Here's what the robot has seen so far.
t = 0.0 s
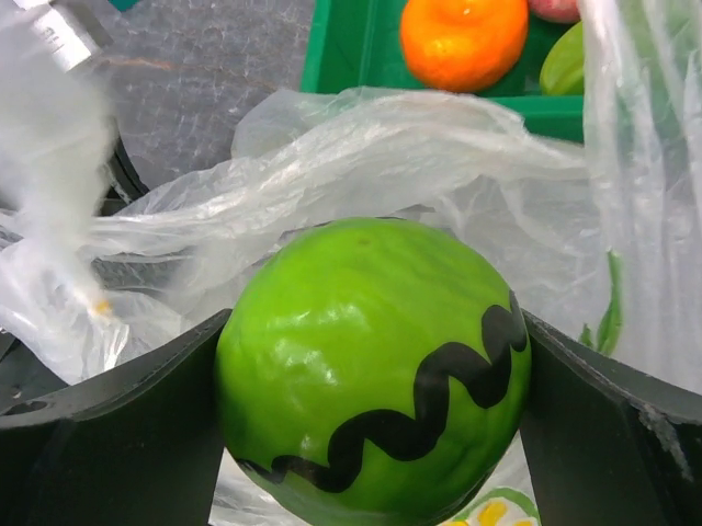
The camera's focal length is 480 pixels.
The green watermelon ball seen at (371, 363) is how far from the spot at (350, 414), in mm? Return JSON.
{"answer_mm": 11}
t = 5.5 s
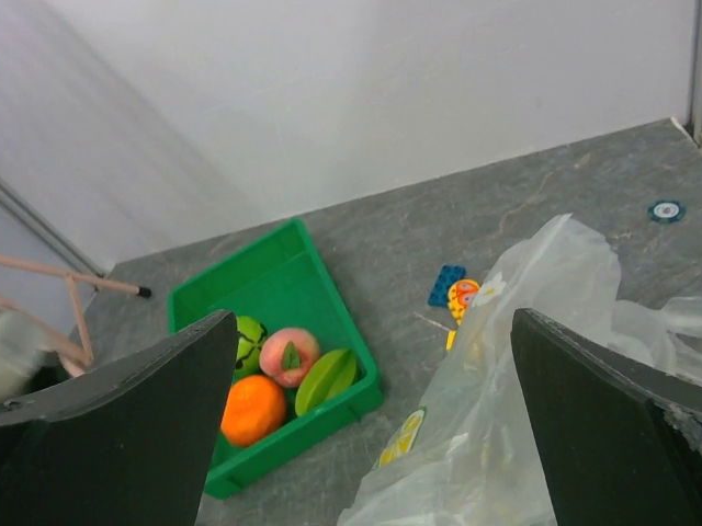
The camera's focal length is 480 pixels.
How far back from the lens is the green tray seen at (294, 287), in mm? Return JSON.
{"answer_mm": 748}
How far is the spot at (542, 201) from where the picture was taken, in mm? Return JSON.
{"answer_mm": 661}
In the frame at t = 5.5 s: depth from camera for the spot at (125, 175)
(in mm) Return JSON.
{"answer_mm": 896}
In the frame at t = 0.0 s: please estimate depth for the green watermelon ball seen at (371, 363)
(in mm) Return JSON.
{"answer_mm": 94}
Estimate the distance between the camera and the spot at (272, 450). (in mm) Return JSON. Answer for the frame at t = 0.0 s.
{"answer_mm": 98}
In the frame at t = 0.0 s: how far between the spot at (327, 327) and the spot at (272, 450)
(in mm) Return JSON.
{"answer_mm": 28}
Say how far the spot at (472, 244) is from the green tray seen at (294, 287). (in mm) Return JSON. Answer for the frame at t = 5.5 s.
{"answer_mm": 281}
